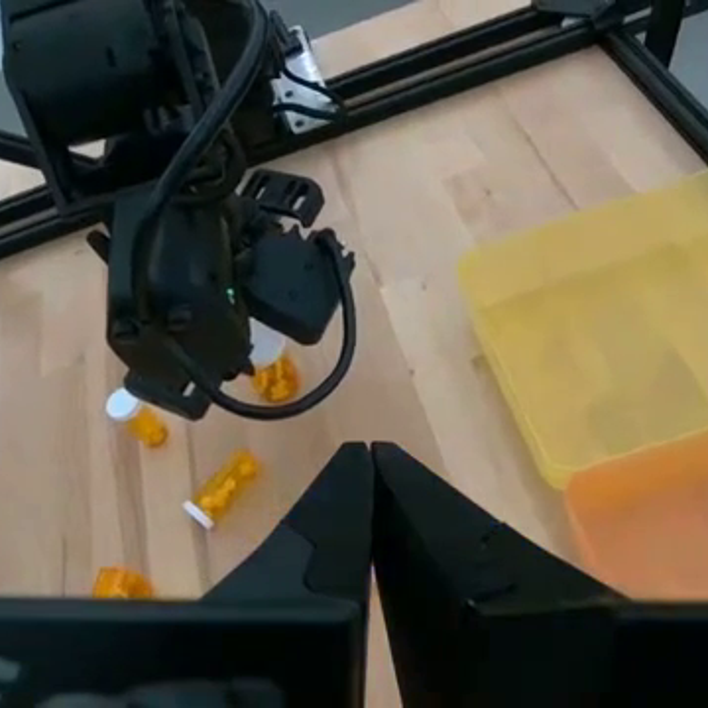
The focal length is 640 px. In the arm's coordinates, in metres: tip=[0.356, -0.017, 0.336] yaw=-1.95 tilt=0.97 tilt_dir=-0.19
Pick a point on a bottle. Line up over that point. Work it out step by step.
Bottle: at (136, 421)
Going straight down, the gripper lands at: (472, 686)
Offset right in the image ≈ -0.229 m
Offset up in the image ≈ 0.188 m
Image right, in the arm's axes = (cos(yaw), sin(yaw)) = (cos(-1.95), sin(-1.95)) = (-0.370, -0.929)
Image up, in the arm's axes = (-sin(yaw), cos(yaw)) = (0.929, -0.370)
Move = offset right * image right + offset up * image up = -0.229 * (-0.370, -0.929) + 0.188 * (0.929, -0.370) = (0.259, 0.143) m
New position = tip + move = (0.356, -0.017) + (0.259, 0.143) = (0.615, 0.126) m
Distance to move = sqrt(0.259^2 + 0.143^2) = 0.296 m
Lined up before moving (within 0.02 m)? 0.296 >= 0.02, so no
